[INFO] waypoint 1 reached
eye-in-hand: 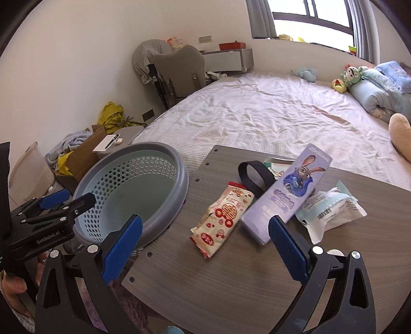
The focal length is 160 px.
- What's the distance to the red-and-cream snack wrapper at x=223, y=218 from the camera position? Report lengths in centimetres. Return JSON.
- {"estimate_cm": 18.5}
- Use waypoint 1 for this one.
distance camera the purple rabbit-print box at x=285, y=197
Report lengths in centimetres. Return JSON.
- {"estimate_cm": 16.4}
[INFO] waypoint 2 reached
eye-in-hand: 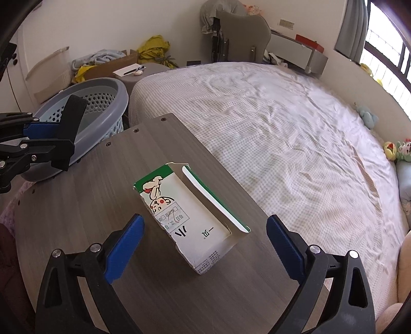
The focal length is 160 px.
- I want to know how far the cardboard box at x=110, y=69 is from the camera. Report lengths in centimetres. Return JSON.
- {"estimate_cm": 72.2}
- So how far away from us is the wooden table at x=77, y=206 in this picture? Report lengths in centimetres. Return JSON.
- {"estimate_cm": 12.5}
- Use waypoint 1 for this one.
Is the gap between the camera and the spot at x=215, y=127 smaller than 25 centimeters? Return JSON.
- {"estimate": false}
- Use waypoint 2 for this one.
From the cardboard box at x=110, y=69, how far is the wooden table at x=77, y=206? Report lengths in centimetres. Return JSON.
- {"estimate_cm": 103.9}
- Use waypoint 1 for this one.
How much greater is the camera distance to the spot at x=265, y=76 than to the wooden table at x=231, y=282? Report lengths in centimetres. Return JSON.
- {"estimate_cm": 99.8}
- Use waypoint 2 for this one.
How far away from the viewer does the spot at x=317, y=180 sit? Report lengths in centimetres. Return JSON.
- {"estimate_cm": 30.4}
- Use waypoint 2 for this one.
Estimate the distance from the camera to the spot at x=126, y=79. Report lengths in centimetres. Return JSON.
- {"estimate_cm": 64.0}
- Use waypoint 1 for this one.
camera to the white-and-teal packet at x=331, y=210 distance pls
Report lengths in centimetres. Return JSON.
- {"estimate_cm": 14.4}
